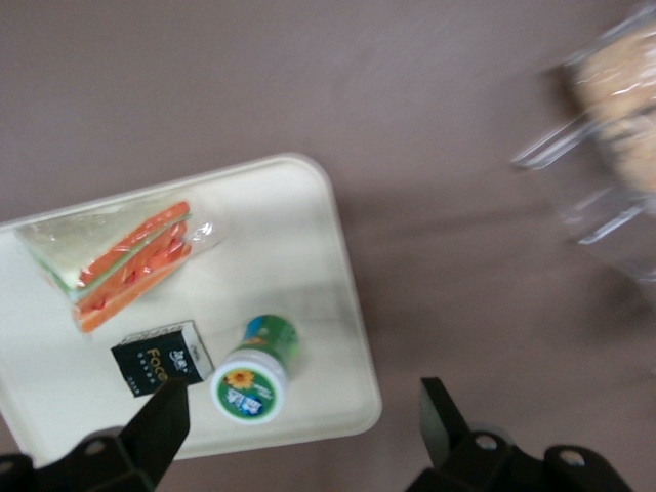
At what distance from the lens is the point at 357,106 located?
0.307 m

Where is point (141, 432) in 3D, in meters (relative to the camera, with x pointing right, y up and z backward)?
(-0.051, -0.050, -0.105)

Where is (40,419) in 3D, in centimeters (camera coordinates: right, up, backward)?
(-30.8, -18.3, -41.2)

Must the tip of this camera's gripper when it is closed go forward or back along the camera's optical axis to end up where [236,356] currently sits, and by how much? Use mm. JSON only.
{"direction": "forward", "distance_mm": 130}

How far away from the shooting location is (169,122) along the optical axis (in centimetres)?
32.1

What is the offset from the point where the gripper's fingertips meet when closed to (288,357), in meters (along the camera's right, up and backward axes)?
(-0.026, -0.038, -0.169)

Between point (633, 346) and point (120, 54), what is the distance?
49.5 cm

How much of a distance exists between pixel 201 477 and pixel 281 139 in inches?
14.28

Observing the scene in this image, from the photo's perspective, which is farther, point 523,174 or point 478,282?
point 478,282

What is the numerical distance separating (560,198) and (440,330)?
148 mm

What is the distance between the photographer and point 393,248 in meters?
0.336

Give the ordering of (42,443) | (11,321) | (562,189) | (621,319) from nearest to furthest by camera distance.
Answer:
(562,189) < (621,319) < (11,321) < (42,443)

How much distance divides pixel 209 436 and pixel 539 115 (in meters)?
0.420

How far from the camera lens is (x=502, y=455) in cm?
9.0

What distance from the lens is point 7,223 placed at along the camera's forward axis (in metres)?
0.355

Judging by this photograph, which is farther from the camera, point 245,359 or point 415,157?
point 415,157

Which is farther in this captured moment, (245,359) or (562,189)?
(562,189)

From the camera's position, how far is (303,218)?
0.332 m

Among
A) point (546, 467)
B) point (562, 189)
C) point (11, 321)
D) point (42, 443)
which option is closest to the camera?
point (546, 467)

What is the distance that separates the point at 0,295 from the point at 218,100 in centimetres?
28.8

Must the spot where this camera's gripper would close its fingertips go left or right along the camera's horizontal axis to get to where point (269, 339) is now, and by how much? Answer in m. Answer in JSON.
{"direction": "left", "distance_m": 0.041}

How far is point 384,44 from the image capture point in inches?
11.57

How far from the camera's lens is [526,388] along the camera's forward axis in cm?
36.2

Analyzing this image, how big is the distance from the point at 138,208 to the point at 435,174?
0.242 meters

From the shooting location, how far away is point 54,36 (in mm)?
310

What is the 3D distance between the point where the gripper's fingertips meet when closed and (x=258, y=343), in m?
0.158

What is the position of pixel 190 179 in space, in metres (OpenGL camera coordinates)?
(-0.119, 0.056, -0.330)
